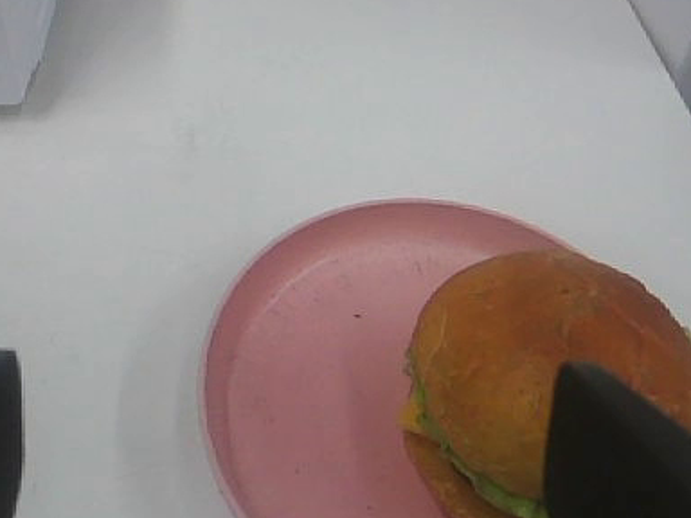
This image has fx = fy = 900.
- Estimate the distance between the fingertips and the round pink plate at (314, 400). No need to be exact. Write numbers in words.
- Twenty-eight centimetres.
- How much more must the gripper move forward for its fingers to be level with the burger at (502, 362)? No need to be exact. Write numbers in words.
- Sixteen centimetres.
- What side-to-side motion aligns the claw with the burger at (502, 362)? No need to be exact. Write numbers in words.
- Right seven centimetres.
